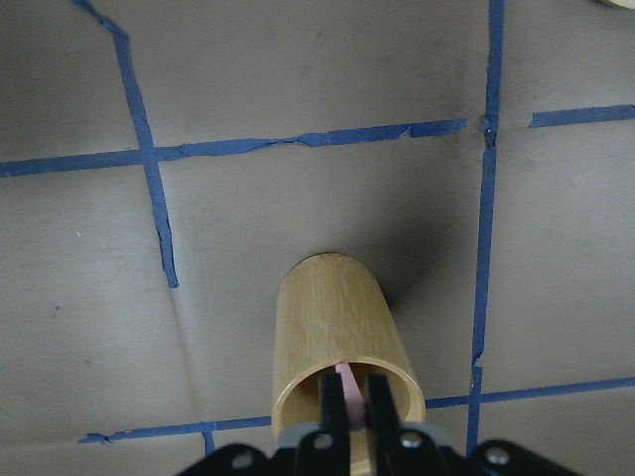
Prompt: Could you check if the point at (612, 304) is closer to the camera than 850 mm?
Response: yep

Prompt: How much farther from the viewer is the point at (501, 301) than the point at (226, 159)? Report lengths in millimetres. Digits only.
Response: 53

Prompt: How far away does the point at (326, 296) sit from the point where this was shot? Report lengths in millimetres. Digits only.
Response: 288

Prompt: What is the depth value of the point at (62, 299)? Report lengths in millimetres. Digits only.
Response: 348

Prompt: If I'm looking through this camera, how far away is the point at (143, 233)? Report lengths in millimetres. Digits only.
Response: 332

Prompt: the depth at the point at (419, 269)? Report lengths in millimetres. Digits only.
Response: 354

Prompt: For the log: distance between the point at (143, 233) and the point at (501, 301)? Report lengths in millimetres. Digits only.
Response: 282

